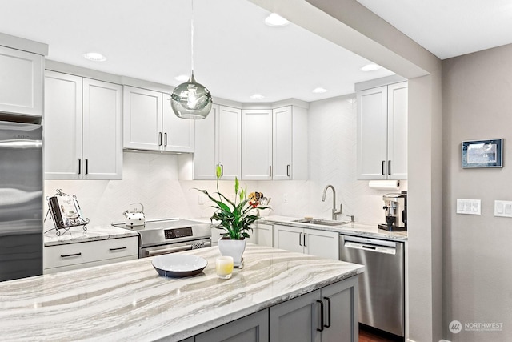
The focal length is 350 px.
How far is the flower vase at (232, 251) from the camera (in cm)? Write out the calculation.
Endpoints: (234, 239), (234, 267)
True size ~ 16.1 cm
Apparent size = 267 - 239 = 28 px
Distance = focal length * true size / apparent size = 350 * 16.1 / 28 = 201.3 cm
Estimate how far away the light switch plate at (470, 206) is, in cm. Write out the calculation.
Endpoints: (456, 206), (481, 207)
True size ~ 20.2 cm
Apparent size = sqrt((481 - 456)**2 + (207 - 206)**2) = 25 px
Distance = focal length * true size / apparent size = 350 * 20.2 / 25 = 282.8 cm
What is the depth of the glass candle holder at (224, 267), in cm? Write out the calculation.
Endpoints: (224, 255), (224, 278)
True size ~ 11.9 cm
Apparent size = 278 - 255 = 23 px
Distance = focal length * true size / apparent size = 350 * 11.9 / 23 = 181.1 cm
